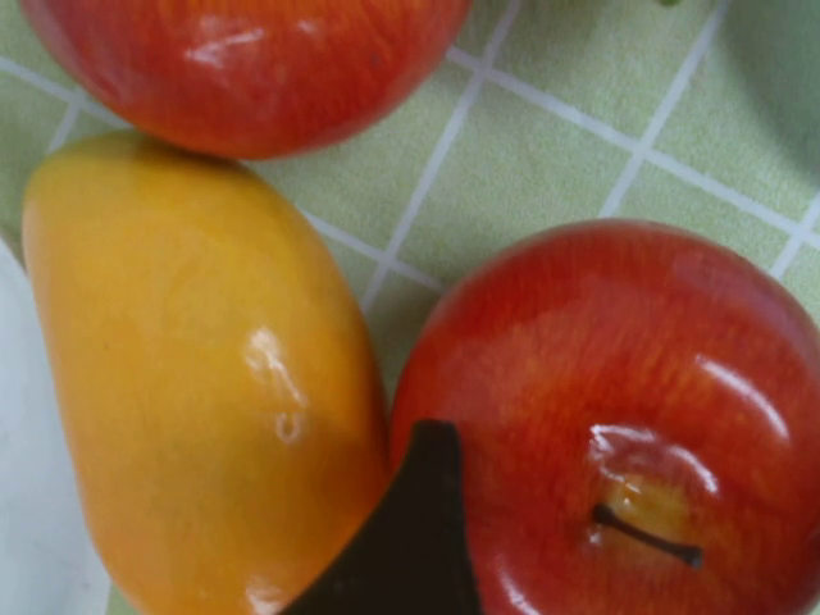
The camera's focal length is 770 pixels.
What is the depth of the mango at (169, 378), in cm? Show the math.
Physical size: about 5.8 cm
Opposite edges: (59, 404), (366, 333)
Apparent size = sqrt((366 - 59)^2 + (404 - 333)^2) = 315 px
Depth = focal length * physical size / apparent size = 770 * 5.8 / 315 = 14.2 cm
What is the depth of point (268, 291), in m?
0.138
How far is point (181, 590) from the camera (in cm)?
14.0
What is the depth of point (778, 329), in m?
0.113
